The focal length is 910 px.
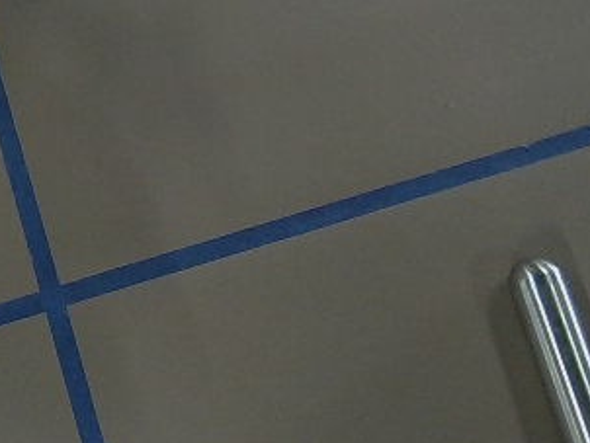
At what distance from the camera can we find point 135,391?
0.418 meters

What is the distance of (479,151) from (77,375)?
0.711ft

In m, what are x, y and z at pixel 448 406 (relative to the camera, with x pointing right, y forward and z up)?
(0.069, 0.435, -0.084)

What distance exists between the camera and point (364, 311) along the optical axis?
0.434 m

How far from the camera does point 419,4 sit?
44.8 centimetres

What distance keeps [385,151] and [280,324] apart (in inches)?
3.79

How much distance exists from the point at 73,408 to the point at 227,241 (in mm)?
105

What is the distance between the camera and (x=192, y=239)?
16.80 inches

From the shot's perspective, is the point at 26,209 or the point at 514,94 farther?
the point at 514,94

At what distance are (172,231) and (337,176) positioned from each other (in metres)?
0.082

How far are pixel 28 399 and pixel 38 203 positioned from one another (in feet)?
0.296

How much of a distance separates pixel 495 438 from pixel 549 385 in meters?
0.034

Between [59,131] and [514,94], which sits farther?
[514,94]

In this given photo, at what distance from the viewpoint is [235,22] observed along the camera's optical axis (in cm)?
43.7

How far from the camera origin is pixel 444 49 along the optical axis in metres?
0.448

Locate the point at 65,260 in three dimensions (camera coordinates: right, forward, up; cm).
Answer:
(-10.7, 41.9, -1.9)

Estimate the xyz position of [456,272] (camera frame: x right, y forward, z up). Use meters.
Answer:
(0.074, 0.440, -0.023)

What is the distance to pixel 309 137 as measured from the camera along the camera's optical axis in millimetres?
437

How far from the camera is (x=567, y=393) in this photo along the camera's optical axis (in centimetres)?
42.7

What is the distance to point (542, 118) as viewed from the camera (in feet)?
1.480
